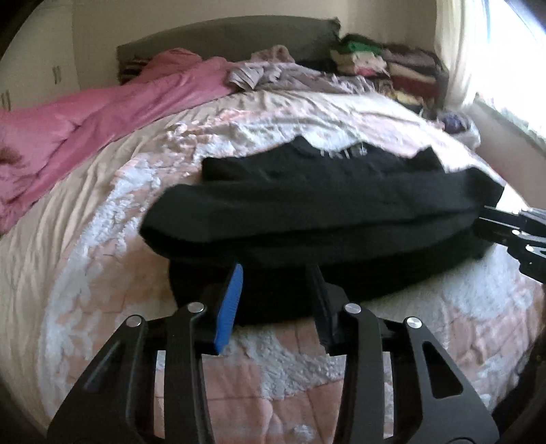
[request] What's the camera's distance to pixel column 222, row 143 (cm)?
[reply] Somewhere near 36.9 centimeters.
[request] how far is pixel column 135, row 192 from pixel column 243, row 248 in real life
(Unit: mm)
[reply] approx 229 millimeters
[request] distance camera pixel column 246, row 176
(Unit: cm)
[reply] That's 23.6 centimeters.
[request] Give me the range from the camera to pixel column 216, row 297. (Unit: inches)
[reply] Looks like 3.2 inches.
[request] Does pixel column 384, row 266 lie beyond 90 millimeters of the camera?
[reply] yes
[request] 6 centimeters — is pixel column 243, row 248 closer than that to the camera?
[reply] no
